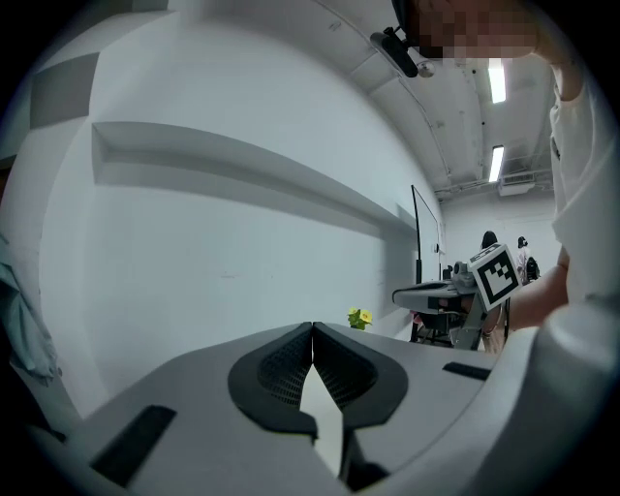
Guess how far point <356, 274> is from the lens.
In camera coordinates, point <356, 274> has a depth of 904 mm.
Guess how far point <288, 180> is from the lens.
In camera coordinates, point <288, 180> has a depth of 630 mm.
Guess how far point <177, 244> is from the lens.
In camera coordinates, point <177, 244> has a depth of 386 mm.
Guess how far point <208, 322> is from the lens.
In camera coordinates, point <208, 322> has a depth of 422 mm.
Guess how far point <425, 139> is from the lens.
In camera coordinates, point <425, 139> has a depth of 1728 mm.
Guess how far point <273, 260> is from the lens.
In camera coordinates, point <273, 260> has a depth of 590 mm.
